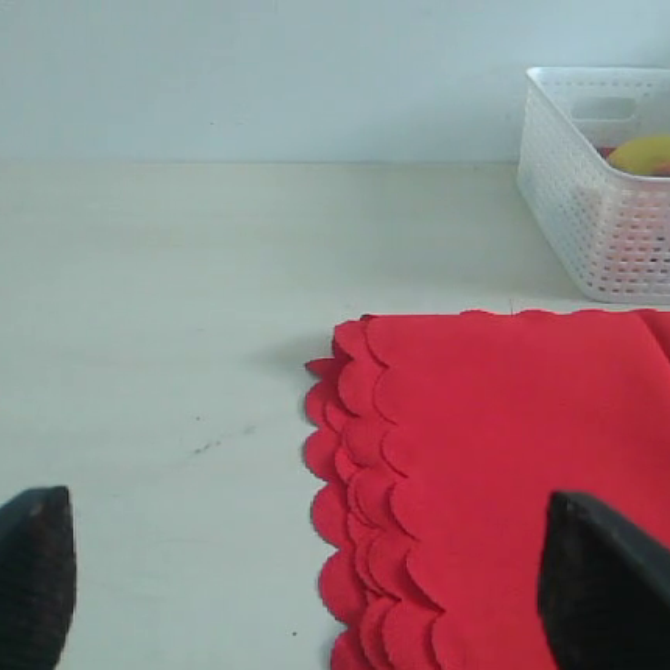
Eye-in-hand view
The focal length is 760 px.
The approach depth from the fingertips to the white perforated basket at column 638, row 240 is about 349 millimeters.
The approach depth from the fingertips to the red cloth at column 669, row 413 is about 248 millimeters.
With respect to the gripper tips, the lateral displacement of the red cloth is 179 millimeters right.
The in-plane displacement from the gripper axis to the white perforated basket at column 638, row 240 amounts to 195 millimeters right and 34 millimeters down.
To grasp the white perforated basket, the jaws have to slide right.
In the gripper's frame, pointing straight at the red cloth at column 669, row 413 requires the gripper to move down.
